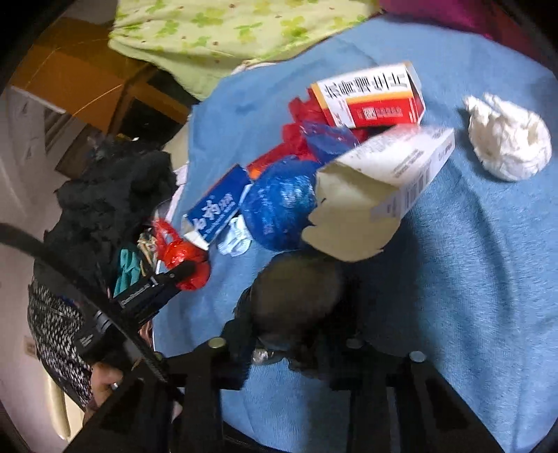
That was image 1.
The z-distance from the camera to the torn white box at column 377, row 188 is 2.6 inches.
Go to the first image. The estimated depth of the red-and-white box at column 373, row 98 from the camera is 4.4 inches.
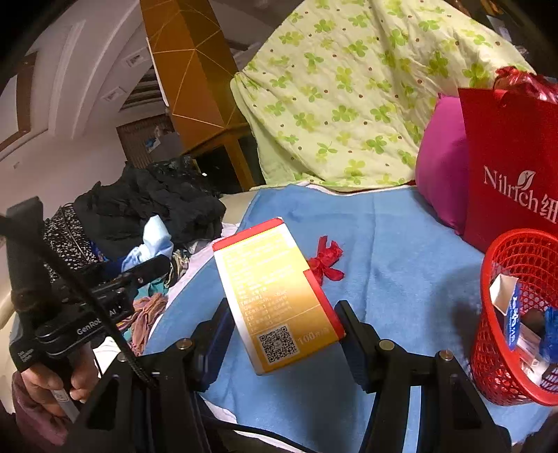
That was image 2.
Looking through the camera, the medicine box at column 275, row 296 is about 4.0 inches away.
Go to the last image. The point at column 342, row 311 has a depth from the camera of 3.9 inches.
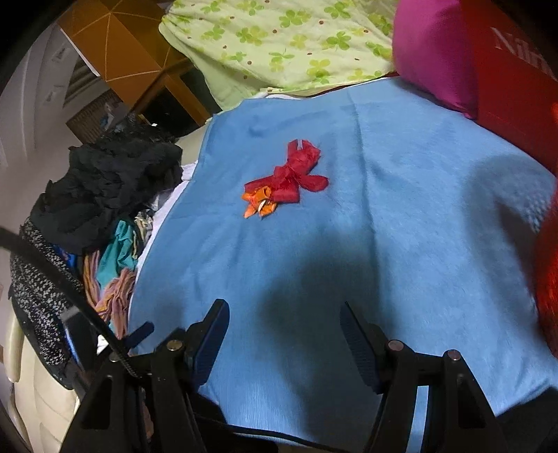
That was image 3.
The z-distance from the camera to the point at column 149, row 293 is 15.0 inches.
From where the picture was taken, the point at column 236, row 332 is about 8.9 inches away.
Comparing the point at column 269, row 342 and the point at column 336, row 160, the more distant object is the point at column 336, row 160.
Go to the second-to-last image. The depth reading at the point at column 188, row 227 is 30.2 inches.
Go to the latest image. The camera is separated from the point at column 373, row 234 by 8.0 inches.
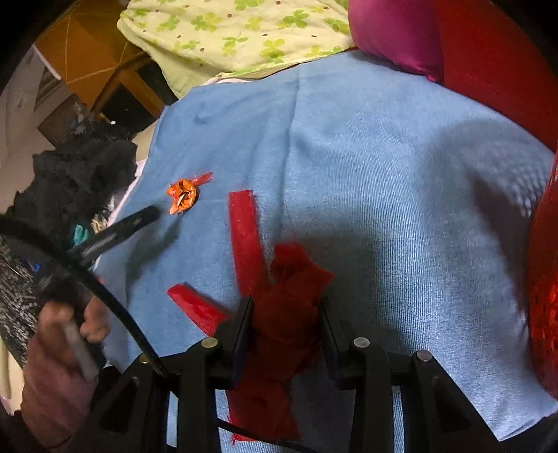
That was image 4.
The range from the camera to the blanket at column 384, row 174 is 5.8 inches.
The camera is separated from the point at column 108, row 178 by 20.4 inches.
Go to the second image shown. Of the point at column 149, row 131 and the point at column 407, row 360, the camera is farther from the point at column 149, row 131.
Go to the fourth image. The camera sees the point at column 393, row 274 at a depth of 4.5 inches.
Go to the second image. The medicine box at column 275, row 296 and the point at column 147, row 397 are 3.0 inches apart.
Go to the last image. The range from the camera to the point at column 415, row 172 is 5.4 inches.
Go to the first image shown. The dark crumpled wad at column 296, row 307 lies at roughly 3.7 inches from the camera.
